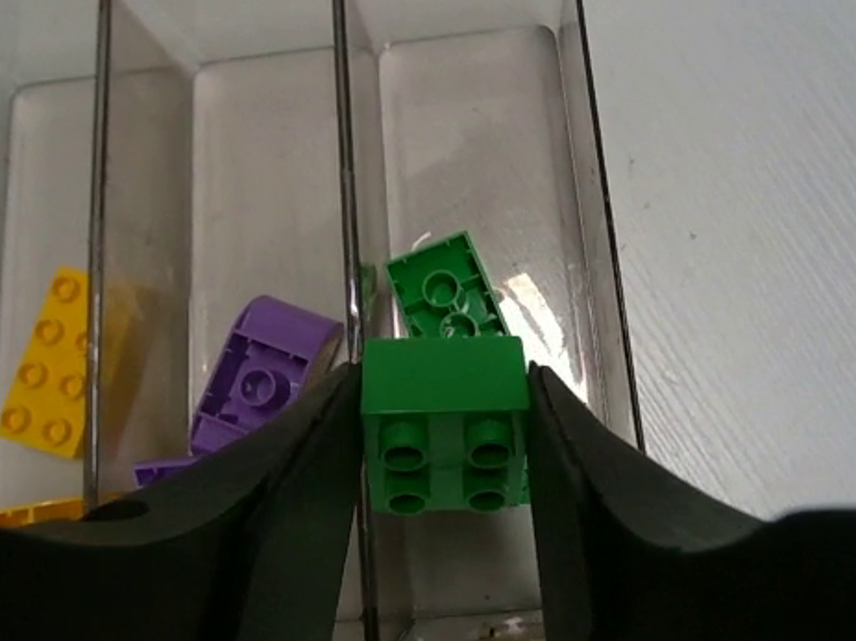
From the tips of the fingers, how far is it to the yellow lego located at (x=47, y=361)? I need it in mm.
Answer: 181 mm
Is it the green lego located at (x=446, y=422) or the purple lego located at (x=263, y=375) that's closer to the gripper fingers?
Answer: the green lego
